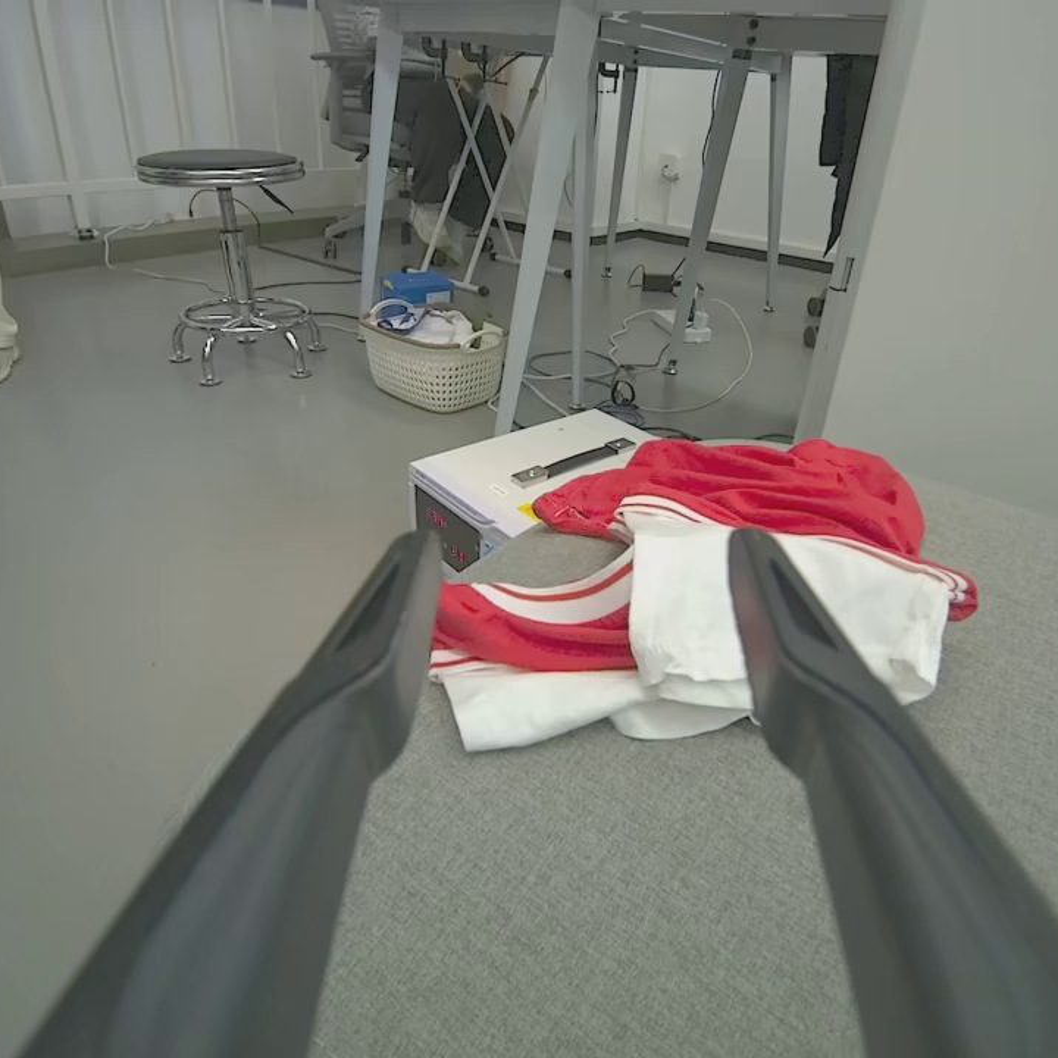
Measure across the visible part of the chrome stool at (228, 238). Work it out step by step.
Real size ~ 39.7 cm
Edges: (217, 150), (241, 341)
Apparent size = sqrt((241 - 217)**2 + (341 - 150)**2) = 193 px
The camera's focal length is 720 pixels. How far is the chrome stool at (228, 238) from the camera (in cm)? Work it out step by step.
Depth = focal length * real size / apparent size = 720 * 39.7 / 193 = 148.1 cm
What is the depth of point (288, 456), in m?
1.356
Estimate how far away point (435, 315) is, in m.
1.593
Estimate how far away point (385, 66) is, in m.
1.485
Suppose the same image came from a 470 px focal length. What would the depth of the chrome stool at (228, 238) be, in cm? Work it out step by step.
Depth = focal length * real size / apparent size = 470 * 39.7 / 193 = 96.7 cm
